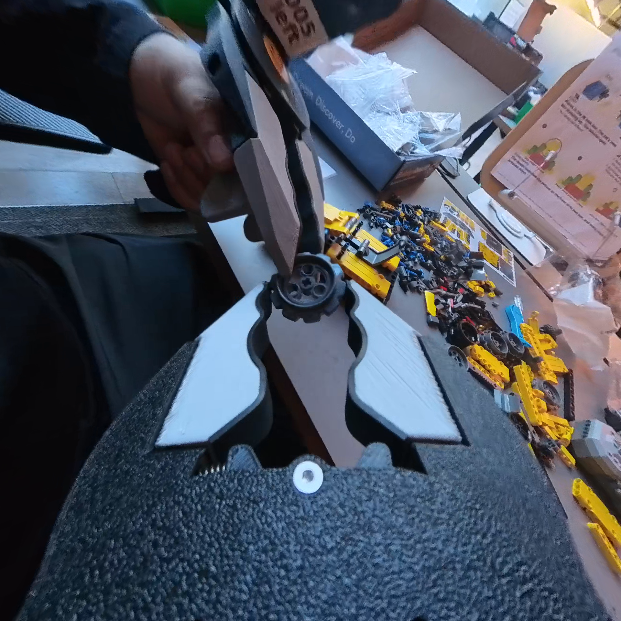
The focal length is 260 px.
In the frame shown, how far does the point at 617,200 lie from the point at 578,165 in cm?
9.7

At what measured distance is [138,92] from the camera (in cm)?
16.2

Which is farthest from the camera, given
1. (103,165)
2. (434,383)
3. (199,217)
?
(103,165)

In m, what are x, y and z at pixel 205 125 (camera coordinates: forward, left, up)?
(0.139, 0.056, 0.099)

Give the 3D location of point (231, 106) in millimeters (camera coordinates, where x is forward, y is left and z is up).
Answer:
(121, 37, 94)

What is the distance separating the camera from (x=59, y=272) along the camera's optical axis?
0.809 ft

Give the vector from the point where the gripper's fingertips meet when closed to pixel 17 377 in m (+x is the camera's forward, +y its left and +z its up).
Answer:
(0.000, 0.172, -0.053)

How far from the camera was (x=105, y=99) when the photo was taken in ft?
0.568

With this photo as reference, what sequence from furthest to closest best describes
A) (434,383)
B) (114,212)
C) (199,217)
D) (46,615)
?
(114,212), (199,217), (434,383), (46,615)

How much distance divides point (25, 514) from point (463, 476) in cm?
22.1

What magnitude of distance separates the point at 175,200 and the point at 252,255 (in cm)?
7.8

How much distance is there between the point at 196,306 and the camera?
11.99 inches

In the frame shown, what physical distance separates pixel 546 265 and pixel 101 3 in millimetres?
673

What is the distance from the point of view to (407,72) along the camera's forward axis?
0.416 meters

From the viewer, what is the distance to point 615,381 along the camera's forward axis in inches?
15.93

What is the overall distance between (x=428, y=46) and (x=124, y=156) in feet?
3.853

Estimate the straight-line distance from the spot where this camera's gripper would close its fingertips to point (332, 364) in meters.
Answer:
0.101

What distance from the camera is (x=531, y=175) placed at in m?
0.481

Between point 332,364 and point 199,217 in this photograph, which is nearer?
point 332,364

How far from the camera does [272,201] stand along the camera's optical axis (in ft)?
0.406

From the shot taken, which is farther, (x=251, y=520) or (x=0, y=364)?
(x=0, y=364)

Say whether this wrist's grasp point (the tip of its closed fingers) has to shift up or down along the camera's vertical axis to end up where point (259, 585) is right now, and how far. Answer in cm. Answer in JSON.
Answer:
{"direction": "down", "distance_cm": 5.5}

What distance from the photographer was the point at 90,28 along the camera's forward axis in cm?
15.9

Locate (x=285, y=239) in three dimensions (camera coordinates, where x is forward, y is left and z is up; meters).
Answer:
(0.127, 0.012, 0.035)

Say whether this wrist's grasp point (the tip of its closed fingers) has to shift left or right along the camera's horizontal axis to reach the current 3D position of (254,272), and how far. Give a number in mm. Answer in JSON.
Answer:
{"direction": "left", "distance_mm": 51}

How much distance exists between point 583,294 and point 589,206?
0.221m

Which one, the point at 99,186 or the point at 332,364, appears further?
the point at 99,186
